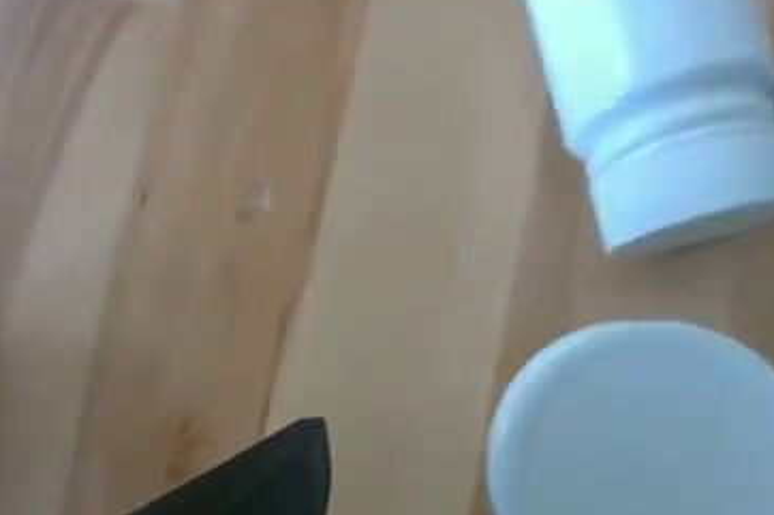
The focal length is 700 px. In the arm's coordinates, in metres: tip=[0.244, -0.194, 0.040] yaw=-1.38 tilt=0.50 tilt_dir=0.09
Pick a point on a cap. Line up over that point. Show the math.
Cap: pixel (657, 471)
Where the gripper would land: (544, 450)
Gap right in the image ≈ 0.005 m
Gap up in the image ≈ -0.001 m
Image right, in the arm's axes = (cos(yaw), sin(yaw)) = (cos(-1.38), sin(-1.38)) = (0.190, -0.982)
Image up, in the arm's axes = (-sin(yaw), cos(yaw)) = (0.982, 0.190)
Move = gap right * image right + gap up * image up = 0.005 * (0.190, -0.982) + (-0.001) * (0.982, 0.190) = (0.000, -0.005) m
Goal = tip + move = (0.244, -0.194) + (0.000, -0.005) = (0.244, -0.199) m
Length of the move = sqrt(0.000^2 + (-0.005)^2) = 0.005 m
Already lined up (within 0.02 m)? 0.005 < 0.02, so yes
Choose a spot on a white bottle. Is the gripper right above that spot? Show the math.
White bottle: pixel (648, 16)
Where the gripper would land: (544, 450)
Gap right in the image ≈ 0.015 m
Gap up in the image ≈ 0.065 m
Image right, in the arm's axes = (cos(yaw), sin(yaw)) = (cos(-1.38), sin(-1.38)) = (0.190, -0.982)
Image up, in the arm's axes = (-sin(yaw), cos(yaw)) = (0.982, 0.190)
Move = gap right * image right + gap up * image up = 0.015 * (0.190, -0.982) + 0.065 * (0.982, 0.190) = (0.067, -0.002) m
Goal = tip + move = (0.244, -0.194) + (0.067, -0.002) = (0.311, -0.196) m
Length of the move = sqrt(0.067^2 + (-0.002)^2) = 0.067 m
Lined up (within 0.02 m)? 0.067 >= 0.02, so no
